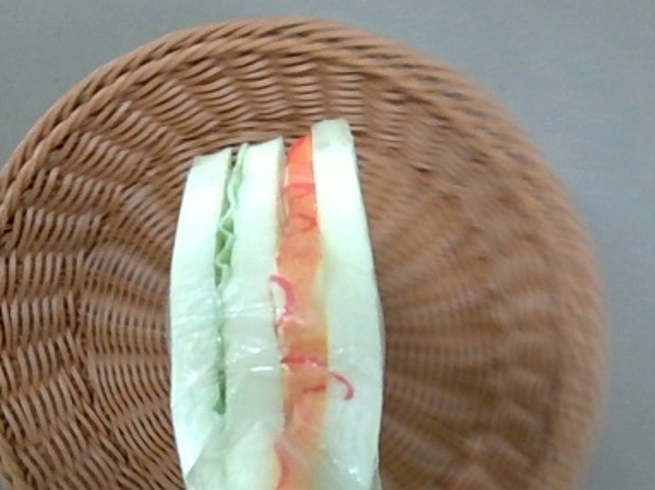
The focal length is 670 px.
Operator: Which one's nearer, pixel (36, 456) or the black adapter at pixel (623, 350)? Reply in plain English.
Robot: I can't spot any black adapter.
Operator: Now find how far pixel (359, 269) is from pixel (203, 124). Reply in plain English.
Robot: About 19.3 cm apart.
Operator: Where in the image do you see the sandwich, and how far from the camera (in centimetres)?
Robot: (276, 396), 14.7 cm
